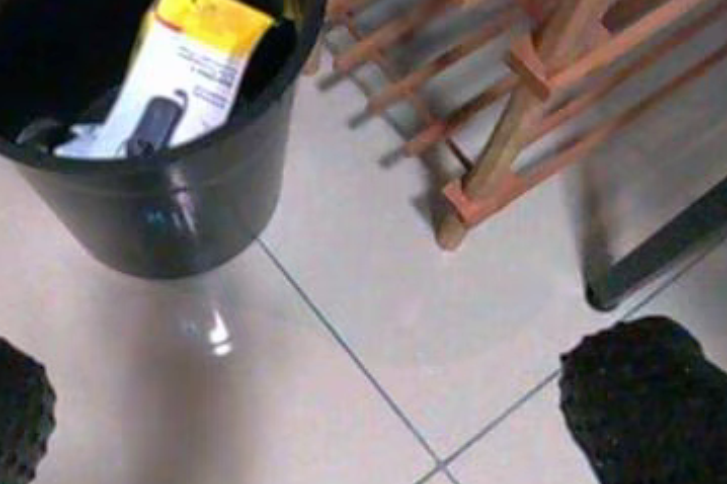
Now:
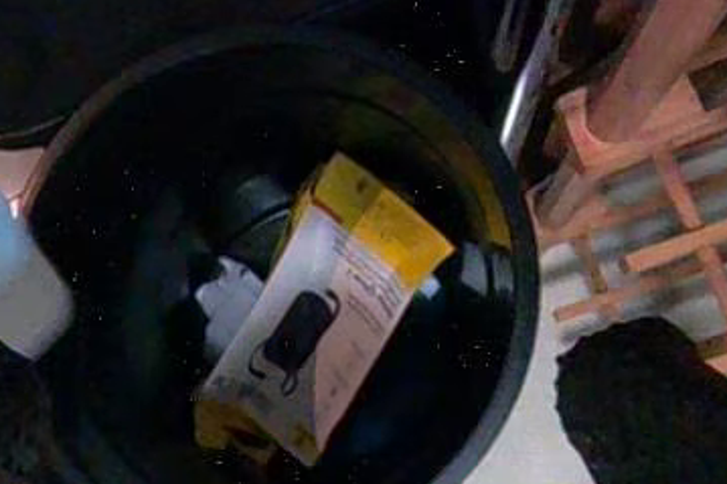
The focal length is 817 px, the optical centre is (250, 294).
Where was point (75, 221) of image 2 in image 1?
out of view
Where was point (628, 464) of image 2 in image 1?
on the gripper
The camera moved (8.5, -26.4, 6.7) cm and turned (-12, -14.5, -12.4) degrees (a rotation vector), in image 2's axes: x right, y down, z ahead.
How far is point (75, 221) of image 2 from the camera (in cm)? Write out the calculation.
Match in image 1: out of view, so can't triangulate
Depth ≈ 44.6 cm
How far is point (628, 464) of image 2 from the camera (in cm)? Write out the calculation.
Match in image 1: it moves with the camera, so can't triangulate
Depth ≈ 8.8 cm
